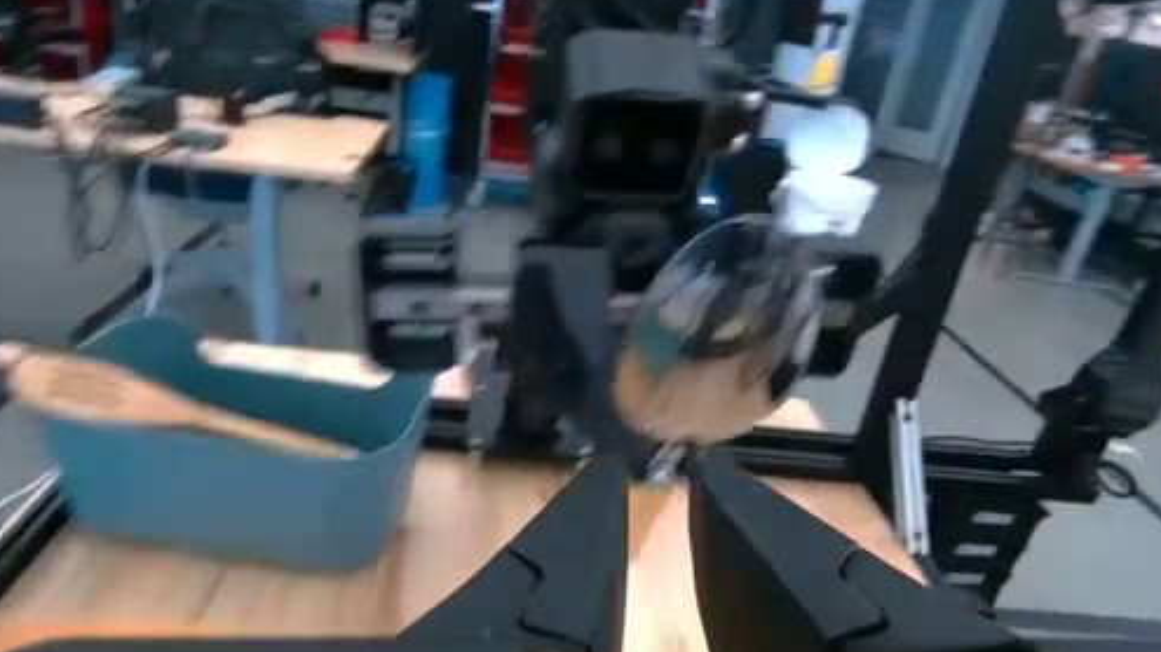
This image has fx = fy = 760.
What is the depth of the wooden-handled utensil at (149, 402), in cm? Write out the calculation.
Physical size ≈ 25.1 cm
Opposite edges: (7, 373), (333, 441)
Size in the image = √((333 − 7)² + (441 − 373)²) = 333 px
Distance = focal length × physical size / size in the image = 760 × 25.1 / 333 = 57.3 cm
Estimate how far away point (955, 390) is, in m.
3.332
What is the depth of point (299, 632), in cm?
53.0
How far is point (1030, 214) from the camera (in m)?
5.098
